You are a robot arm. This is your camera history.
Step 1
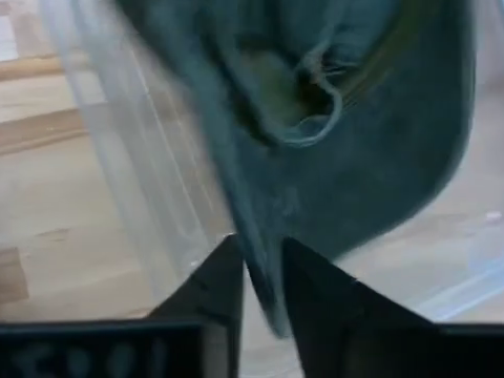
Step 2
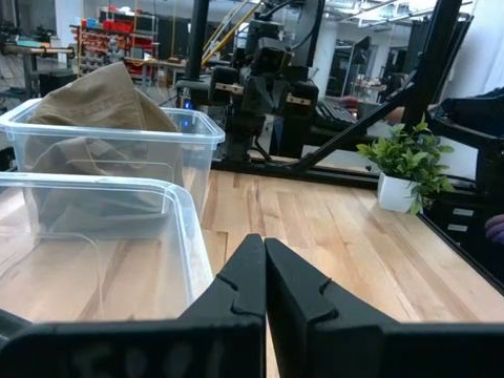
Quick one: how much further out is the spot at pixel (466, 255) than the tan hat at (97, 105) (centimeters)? Around 10.3 cm.
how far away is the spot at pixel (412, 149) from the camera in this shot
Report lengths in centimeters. Around 67.4 cm.
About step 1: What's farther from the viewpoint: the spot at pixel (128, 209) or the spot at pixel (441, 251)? The spot at pixel (441, 251).
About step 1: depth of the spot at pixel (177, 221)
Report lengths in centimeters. Around 28.4 cm.
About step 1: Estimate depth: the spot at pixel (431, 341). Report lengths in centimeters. Around 3.9 cm.
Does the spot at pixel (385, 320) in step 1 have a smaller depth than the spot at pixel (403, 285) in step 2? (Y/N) Y.
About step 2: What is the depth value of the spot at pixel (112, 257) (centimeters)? Around 40.9 cm.
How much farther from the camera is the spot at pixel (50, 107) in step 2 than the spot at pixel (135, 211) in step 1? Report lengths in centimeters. 15.1 cm.
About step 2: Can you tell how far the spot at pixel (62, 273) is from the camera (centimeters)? Around 36.6 cm.
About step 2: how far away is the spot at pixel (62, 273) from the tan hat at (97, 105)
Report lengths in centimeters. Around 22.0 cm.
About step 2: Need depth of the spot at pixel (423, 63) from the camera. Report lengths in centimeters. Around 72.1 cm.
